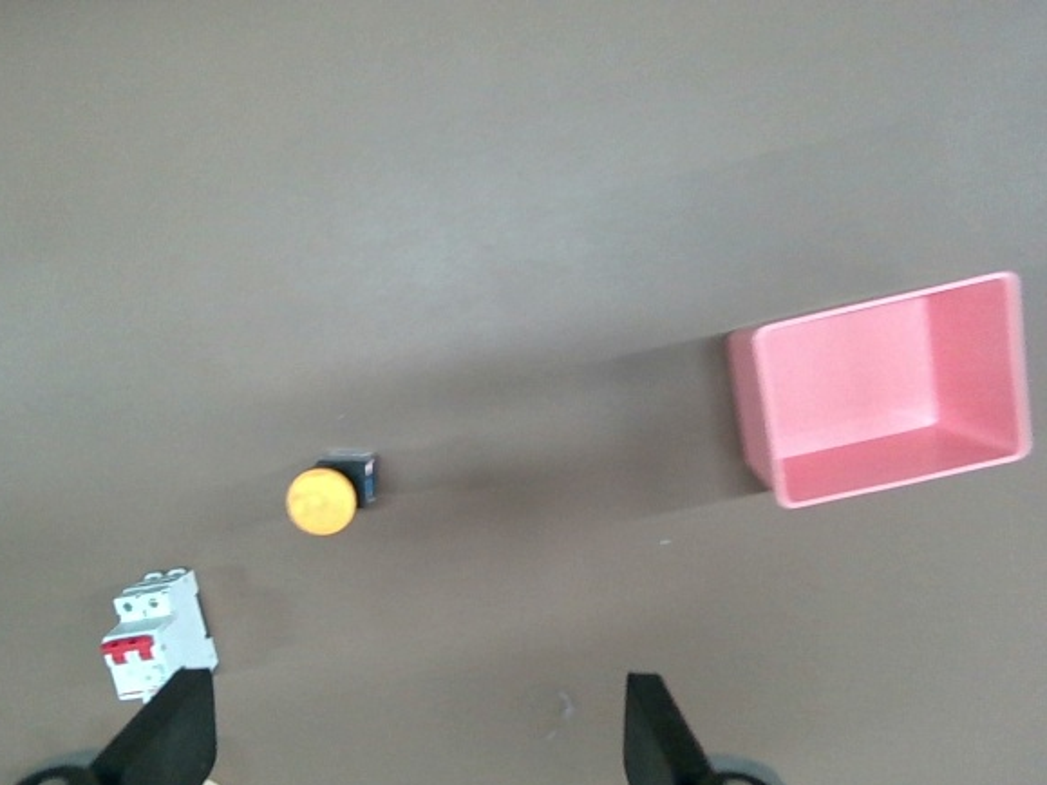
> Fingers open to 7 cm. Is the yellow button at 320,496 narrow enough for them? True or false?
True
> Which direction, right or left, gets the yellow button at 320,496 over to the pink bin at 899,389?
right
